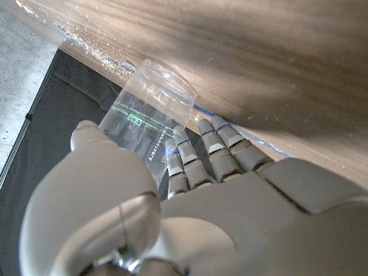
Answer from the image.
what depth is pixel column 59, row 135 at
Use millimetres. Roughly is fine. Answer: 678 millimetres
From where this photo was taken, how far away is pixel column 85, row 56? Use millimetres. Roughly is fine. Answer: 406 millimetres
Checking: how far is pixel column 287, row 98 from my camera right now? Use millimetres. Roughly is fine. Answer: 86 millimetres
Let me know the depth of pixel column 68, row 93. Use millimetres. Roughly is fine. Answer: 707 millimetres
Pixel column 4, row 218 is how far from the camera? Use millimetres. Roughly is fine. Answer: 709 millimetres
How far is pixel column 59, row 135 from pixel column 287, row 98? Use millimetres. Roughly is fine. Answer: 816 millimetres
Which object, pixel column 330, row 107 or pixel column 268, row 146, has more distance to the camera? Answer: pixel column 268, row 146
